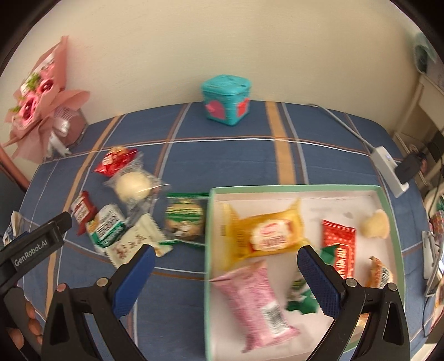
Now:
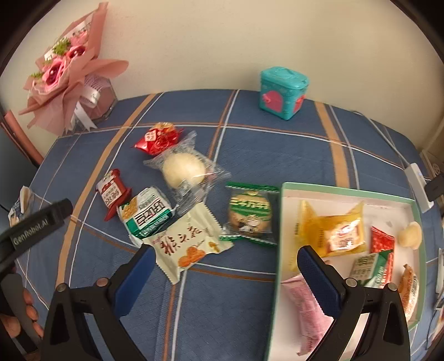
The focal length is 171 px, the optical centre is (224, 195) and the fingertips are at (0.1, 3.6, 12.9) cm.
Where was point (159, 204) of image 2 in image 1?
[114, 218]
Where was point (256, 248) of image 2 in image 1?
[192, 250]
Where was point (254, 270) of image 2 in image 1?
[191, 270]
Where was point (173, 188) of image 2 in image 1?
[123, 203]
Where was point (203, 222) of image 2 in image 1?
[148, 230]
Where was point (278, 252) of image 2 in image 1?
[206, 253]
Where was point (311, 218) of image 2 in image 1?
[237, 219]
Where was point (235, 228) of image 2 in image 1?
[171, 233]
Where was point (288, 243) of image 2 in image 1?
[215, 244]
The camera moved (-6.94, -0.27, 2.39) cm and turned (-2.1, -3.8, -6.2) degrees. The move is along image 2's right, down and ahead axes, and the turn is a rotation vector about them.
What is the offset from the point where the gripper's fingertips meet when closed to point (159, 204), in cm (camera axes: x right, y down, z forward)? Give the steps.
Same point in image 1: (114, 218)
Lens distortion: too large to triangulate
Estimated depth ~ 19.6 cm
Right of the camera ~ -7.9 cm
Down from the camera ~ 1.1 cm
Offset = (right, down, depth) - fingertips = (-7.9, 1.1, 19.6) - (0.1, 3.6, 12.9) = (-8.0, -2.5, 6.7) cm
Between the fingers? no
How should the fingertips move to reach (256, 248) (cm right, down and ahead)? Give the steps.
Same point in image 1: (192, 250)
Lens distortion: too large to triangulate
Estimated depth ~ 19.0 cm
Right of the camera ~ 3.7 cm
Down from the camera ~ 6.2 cm
Offset = (right, down, depth) - fingertips = (3.7, 6.2, 19.0) - (0.1, 3.6, 12.9) = (3.6, 2.6, 6.1) cm
Between the fingers? no
